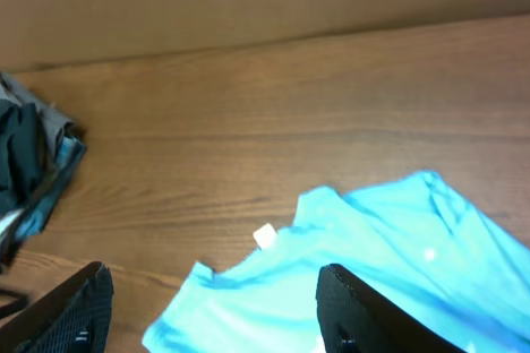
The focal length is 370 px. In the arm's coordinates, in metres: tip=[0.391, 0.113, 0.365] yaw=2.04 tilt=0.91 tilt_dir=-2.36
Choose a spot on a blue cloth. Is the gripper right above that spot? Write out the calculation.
Blue cloth: pixel (403, 232)
Spot straight below the gripper: (338, 305)
Error right in the picture ~ 0.080 m
Error up in the picture ~ 0.075 m
Picture right, in the arm's axes = (cos(yaw), sin(yaw)) = (cos(2.04), sin(2.04)) = (-0.452, 0.892)
Picture up, in the arm's axes = (-sin(yaw), cos(yaw)) = (-0.892, -0.452)
Move = error right * picture right + error up * picture up = 0.080 * (-0.452, 0.892) + 0.075 * (-0.892, -0.452) = (-0.103, 0.037) m
Goal = tip + move = (0.391, 0.113) + (-0.103, 0.037) = (0.288, 0.150) m
Length of the move = sqrt((-0.103)**2 + 0.037**2) = 0.109 m
Lined up (within 0.02 m)? 0.109 >= 0.02, so no
